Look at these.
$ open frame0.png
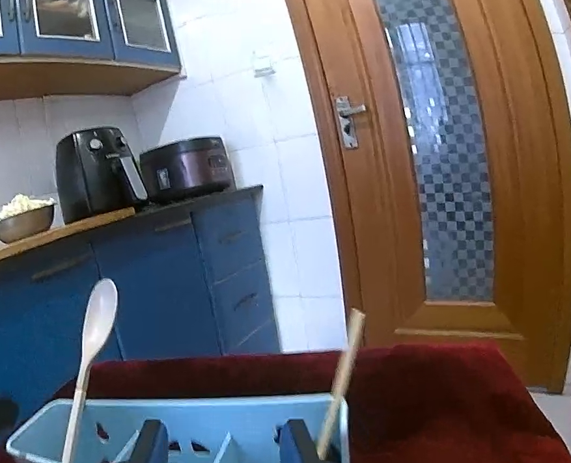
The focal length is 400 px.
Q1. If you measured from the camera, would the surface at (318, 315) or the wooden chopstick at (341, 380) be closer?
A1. The wooden chopstick at (341, 380)

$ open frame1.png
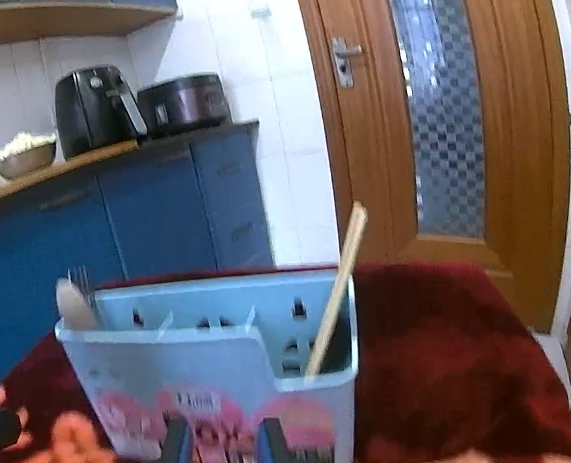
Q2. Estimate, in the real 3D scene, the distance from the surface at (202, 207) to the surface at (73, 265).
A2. 20.0 inches

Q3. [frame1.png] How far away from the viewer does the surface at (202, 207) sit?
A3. 48.5 inches

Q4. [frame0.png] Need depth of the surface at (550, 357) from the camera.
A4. 44.8 inches

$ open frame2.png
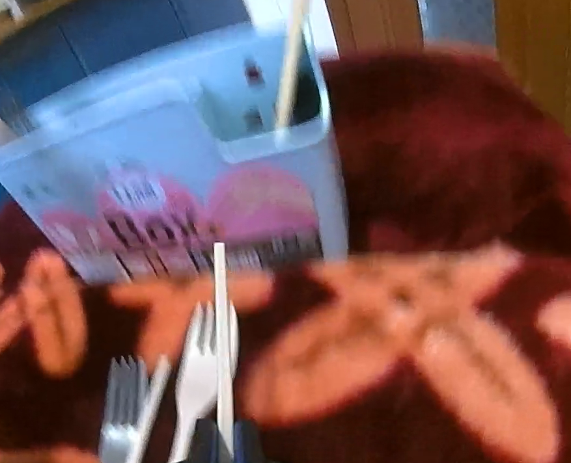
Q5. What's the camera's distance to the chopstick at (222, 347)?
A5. 5.6 inches

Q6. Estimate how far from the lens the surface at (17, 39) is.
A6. 23.7 inches

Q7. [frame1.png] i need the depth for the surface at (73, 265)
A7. 30.9 inches

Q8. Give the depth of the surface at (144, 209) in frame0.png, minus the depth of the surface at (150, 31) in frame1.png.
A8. -18.3 inches

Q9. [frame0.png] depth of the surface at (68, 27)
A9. 39.8 inches

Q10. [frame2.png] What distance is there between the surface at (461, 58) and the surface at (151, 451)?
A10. 17.8 inches

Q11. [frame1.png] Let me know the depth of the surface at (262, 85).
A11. 57.1 inches

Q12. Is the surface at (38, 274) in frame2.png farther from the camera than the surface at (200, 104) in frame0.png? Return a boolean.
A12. False

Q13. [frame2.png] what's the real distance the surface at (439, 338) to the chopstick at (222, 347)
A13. 3.7 inches

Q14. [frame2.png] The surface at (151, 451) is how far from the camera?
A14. 5.8 inches

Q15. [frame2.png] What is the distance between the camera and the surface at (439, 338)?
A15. 6.4 inches

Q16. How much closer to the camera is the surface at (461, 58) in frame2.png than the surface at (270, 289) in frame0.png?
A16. 46.7 inches

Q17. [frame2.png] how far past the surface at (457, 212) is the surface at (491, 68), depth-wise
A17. 4.8 inches

